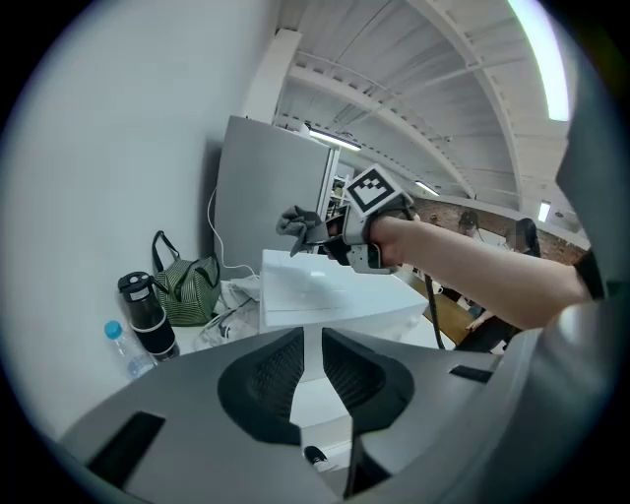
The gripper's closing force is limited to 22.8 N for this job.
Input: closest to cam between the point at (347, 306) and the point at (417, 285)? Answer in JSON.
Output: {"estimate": "point at (347, 306)"}
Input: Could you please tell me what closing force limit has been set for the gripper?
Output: The gripper's closing force limit is 22.8 N.
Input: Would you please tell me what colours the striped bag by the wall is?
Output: The striped bag is green and black.
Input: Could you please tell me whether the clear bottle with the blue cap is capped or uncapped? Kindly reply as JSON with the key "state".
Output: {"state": "capped"}
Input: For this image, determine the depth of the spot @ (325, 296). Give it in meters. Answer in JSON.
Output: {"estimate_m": 0.269}
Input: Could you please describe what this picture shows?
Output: A fisheye view past a gripper's dark jaws shows a white box-like surface, a striped bag and bottles beside a wall, and a person's arm with a marker-tagged device holding a grey cloth-like item.
